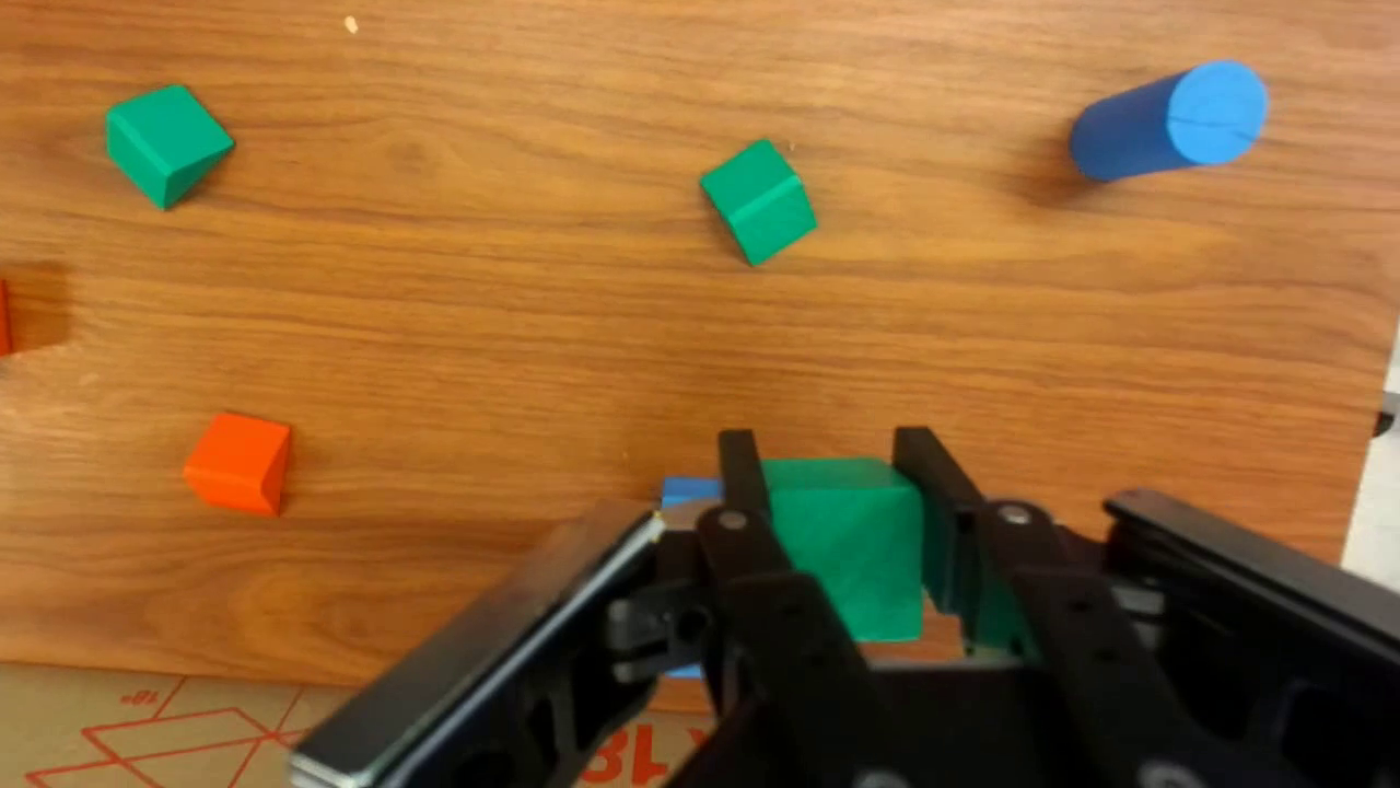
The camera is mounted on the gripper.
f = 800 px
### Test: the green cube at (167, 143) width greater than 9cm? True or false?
false

